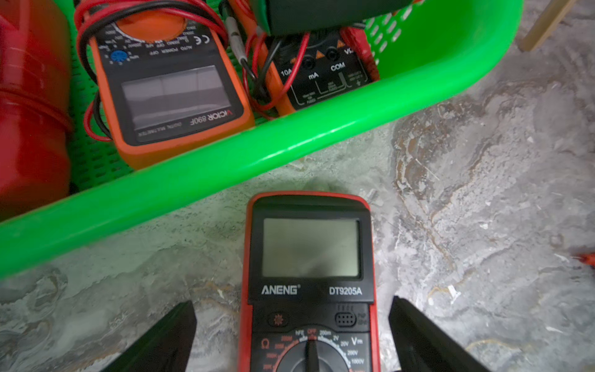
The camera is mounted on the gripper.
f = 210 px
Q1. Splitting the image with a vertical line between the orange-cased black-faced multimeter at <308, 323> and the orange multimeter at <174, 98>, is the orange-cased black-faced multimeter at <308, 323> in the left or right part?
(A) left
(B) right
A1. B

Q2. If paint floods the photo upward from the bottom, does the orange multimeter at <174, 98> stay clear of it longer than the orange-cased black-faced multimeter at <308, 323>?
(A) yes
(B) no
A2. A

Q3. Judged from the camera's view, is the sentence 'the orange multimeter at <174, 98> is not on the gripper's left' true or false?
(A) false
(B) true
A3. A

